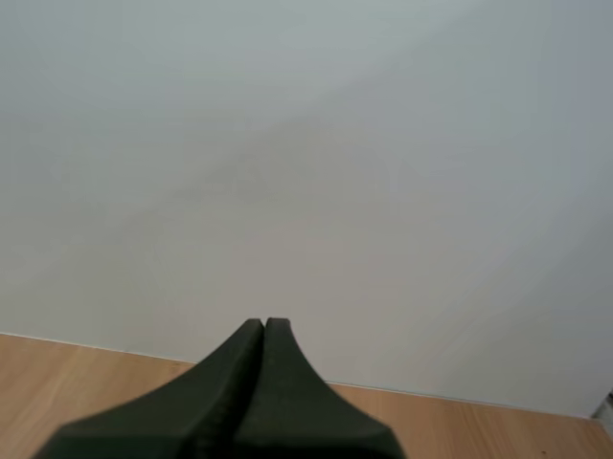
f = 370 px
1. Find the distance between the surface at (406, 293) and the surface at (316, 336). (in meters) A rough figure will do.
0.12 meters.
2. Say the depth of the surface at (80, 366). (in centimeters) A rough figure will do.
46 centimeters.
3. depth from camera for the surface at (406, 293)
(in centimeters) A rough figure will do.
39 centimeters.
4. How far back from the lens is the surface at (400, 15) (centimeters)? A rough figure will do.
26 centimeters.
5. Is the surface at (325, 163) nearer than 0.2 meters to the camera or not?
No.
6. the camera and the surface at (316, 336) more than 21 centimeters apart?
Yes.
